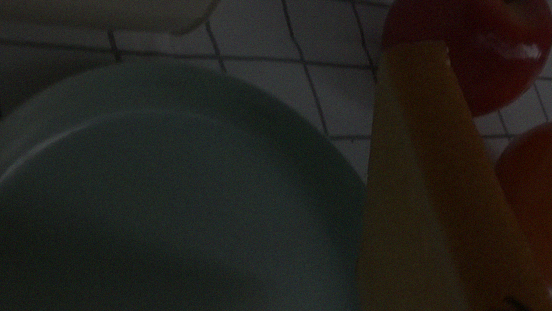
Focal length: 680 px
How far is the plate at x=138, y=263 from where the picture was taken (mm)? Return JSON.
{"value_mm": 251}

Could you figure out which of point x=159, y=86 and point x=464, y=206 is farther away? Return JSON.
{"value": "point x=159, y=86"}

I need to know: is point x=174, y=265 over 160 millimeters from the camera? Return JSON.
{"value": true}

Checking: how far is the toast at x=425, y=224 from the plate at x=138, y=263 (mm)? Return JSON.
{"value_mm": 145}

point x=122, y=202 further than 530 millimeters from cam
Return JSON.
{"value": false}

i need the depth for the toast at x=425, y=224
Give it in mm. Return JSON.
{"value_mm": 134}

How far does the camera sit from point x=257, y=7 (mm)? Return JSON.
{"value_mm": 356}

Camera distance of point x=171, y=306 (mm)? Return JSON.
{"value_mm": 251}

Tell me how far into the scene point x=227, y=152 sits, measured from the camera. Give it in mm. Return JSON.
{"value_mm": 296}

